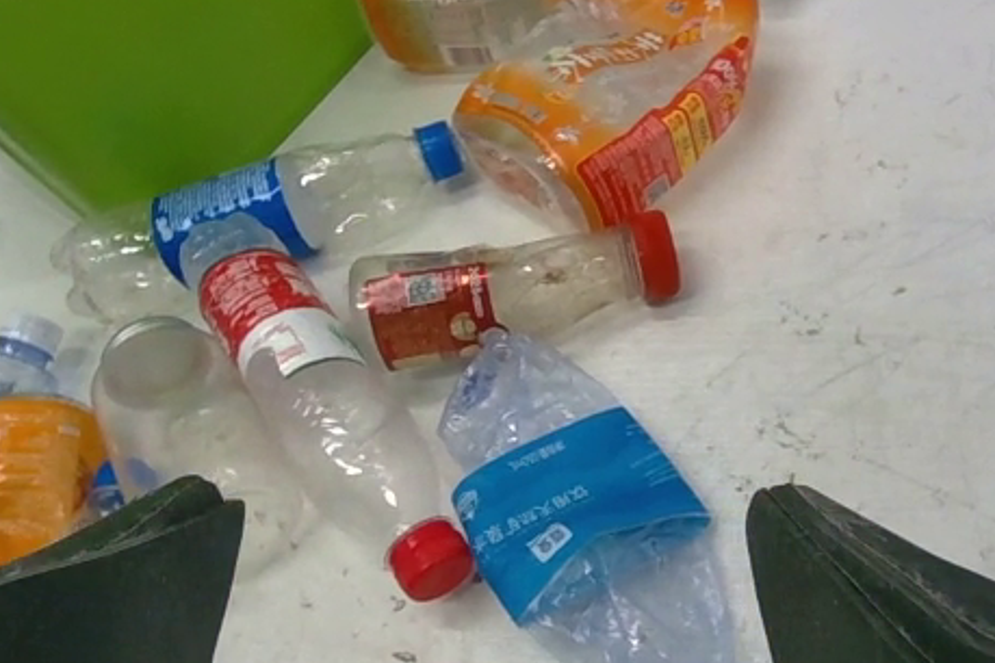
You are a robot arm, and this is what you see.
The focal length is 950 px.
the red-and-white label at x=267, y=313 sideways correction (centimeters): left: 10.4
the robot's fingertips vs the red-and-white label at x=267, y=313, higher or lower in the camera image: lower
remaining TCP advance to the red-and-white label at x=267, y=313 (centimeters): 21.3
